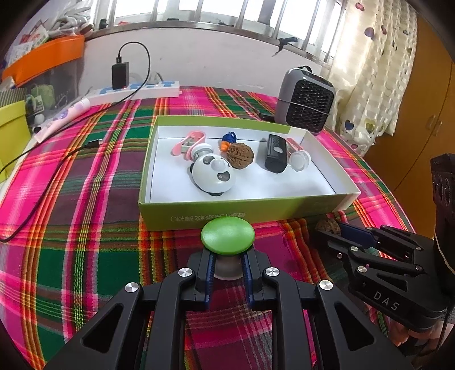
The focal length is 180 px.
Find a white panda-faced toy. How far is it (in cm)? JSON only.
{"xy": [212, 173], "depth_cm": 16.5}
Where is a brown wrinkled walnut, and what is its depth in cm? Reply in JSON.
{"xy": [239, 155], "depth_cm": 19.3}
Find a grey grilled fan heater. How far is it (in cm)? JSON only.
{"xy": [306, 99], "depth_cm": 26.8}
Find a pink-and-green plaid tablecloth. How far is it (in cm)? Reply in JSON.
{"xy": [85, 228], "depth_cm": 11.7}
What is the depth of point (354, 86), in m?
0.50
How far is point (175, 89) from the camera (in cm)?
34.0
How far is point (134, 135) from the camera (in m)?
0.22
